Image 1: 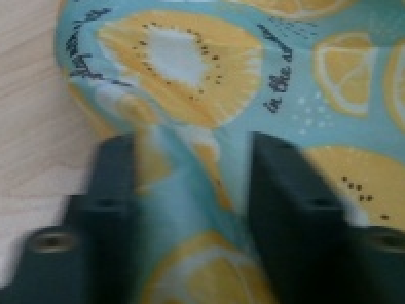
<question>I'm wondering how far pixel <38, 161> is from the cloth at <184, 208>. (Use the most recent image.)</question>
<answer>roughly 9.8 cm</answer>
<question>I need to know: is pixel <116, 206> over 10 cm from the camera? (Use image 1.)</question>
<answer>nope</answer>
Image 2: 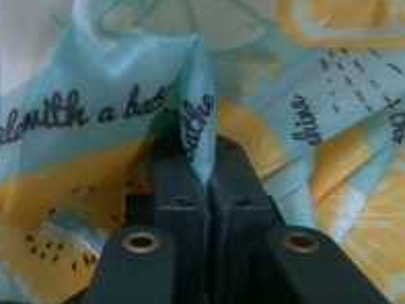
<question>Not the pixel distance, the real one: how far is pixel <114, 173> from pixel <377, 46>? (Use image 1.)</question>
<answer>roughly 13.0 cm</answer>
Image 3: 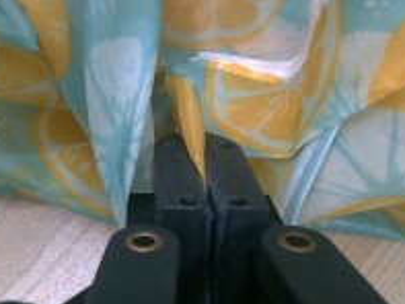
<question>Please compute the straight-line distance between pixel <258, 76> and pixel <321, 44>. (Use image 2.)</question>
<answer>roughly 1.7 cm</answer>
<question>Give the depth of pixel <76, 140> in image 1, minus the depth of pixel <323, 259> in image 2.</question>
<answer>10.3 cm</answer>
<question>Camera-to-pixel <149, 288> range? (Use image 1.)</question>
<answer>roughly 8.3 cm</answer>
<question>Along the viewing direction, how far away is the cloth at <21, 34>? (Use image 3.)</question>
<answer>roughly 10.1 cm</answer>
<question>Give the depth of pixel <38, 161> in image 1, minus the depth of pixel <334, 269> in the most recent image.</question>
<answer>10.0 cm</answer>
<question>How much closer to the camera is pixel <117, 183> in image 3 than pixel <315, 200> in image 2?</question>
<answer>2.2 cm</answer>
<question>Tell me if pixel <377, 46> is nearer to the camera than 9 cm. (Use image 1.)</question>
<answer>nope</answer>
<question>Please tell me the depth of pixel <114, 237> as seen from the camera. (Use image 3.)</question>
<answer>roughly 7.2 cm</answer>
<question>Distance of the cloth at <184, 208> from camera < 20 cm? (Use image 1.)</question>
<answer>yep</answer>
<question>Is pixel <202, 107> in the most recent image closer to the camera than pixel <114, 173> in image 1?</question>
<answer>nope</answer>
